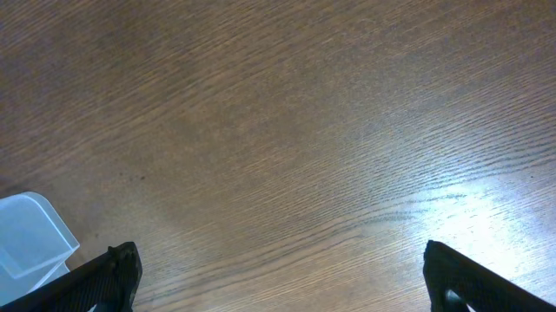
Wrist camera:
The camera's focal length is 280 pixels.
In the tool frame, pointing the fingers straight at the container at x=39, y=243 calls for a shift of 229 millimeters left and 119 millimeters down.
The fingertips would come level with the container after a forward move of 136 millimeters.
